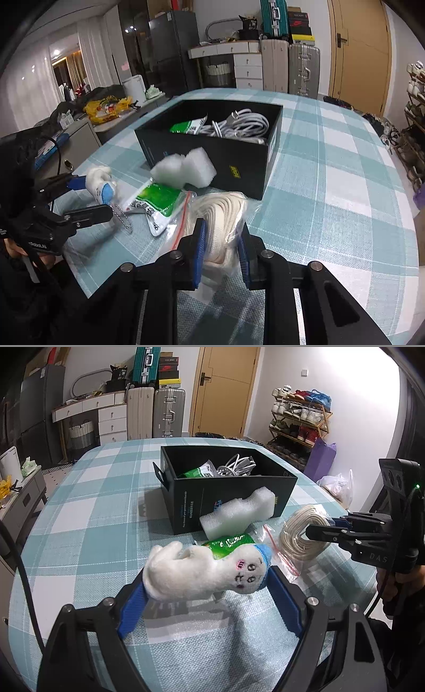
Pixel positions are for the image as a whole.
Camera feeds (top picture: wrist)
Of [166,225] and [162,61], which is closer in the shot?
[166,225]

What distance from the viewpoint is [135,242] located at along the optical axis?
15.8 centimetres

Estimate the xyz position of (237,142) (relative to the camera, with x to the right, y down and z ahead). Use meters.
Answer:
(0.015, -0.037, 0.142)

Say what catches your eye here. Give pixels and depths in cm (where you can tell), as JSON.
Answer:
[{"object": "toy", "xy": [102, 183], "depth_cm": 13.8}, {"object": "cream rope coil", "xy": [220, 213]}, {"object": "bead chain", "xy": [122, 214]}]

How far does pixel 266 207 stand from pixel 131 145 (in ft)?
1.010

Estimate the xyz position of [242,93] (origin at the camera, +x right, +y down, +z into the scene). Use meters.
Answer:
(0.076, -0.309, 0.495)

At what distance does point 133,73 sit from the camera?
2.233 metres

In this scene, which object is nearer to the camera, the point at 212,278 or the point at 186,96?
the point at 212,278

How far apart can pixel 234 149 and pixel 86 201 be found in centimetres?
26.3

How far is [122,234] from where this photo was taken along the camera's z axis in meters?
0.166

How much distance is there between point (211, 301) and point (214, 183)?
131mm

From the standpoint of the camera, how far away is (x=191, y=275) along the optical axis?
0.067 m

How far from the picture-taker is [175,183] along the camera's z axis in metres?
0.189

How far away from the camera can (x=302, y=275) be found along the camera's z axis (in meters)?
0.064

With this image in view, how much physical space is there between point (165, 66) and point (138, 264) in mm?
2630

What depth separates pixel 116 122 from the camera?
78.0cm

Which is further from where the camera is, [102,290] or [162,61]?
[162,61]

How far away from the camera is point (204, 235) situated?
0.336ft
